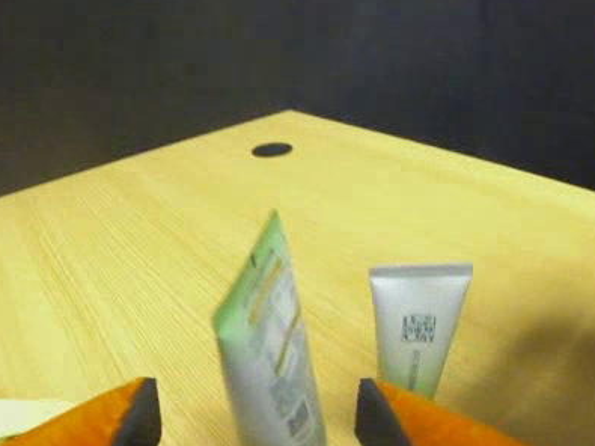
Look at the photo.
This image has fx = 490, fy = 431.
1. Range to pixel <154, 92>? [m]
0.628 metres
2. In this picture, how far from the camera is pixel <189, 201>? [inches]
20.2 inches
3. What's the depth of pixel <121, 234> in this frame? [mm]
458 millimetres
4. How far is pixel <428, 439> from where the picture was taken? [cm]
10.6 centimetres
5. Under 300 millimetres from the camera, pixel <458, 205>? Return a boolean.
false
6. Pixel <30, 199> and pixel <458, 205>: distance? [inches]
20.1 inches
